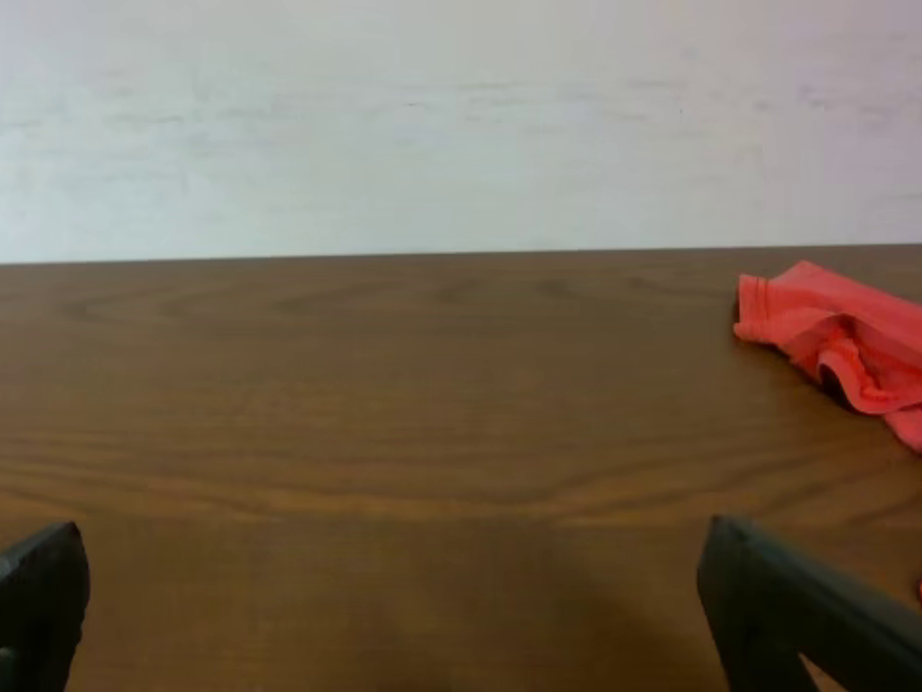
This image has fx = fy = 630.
- Is the red cloth at (917, 362) leftward or rightward of the gripper? Use a full sentence.
- The side of the gripper that the red cloth at (917, 362) is on is the right.
- I'd like the distance from the camera to the red cloth at (917, 362). Use a full sentence.
- The camera sees the red cloth at (917, 362) at a depth of 360 mm.
